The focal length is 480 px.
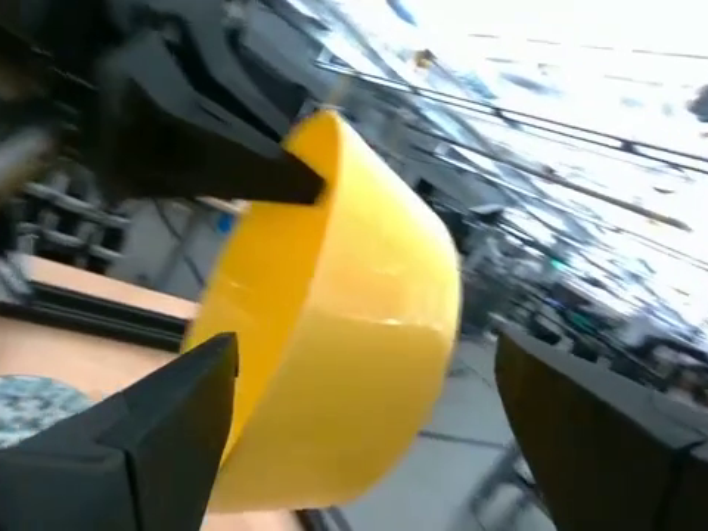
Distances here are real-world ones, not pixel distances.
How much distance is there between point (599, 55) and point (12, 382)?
461.0cm

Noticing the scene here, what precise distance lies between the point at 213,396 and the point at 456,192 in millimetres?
5736

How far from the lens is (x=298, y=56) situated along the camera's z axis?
17.498 feet

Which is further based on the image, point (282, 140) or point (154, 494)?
point (282, 140)

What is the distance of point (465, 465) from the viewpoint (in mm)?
3042

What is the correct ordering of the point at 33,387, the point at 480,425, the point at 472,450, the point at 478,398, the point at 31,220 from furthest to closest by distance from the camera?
the point at 478,398 > the point at 480,425 > the point at 472,450 > the point at 31,220 > the point at 33,387

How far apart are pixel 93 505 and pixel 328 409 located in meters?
0.077

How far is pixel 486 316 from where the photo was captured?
4913mm

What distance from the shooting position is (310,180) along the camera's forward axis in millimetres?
170

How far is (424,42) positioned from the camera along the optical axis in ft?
16.789

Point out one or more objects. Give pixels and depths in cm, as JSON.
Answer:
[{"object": "patterned bowl", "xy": [16, 406], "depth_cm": 38.2}]

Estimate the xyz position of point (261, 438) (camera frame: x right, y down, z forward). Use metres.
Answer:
(-0.024, 0.044, 0.118)

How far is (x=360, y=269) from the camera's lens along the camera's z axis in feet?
0.411

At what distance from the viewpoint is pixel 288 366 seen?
0.114 metres

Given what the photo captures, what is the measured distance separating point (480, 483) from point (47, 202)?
2.801 metres

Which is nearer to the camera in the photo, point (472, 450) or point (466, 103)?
point (472, 450)

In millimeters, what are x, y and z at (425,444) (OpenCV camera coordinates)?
(439, 1121, 2984)

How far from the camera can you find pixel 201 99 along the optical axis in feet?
0.527
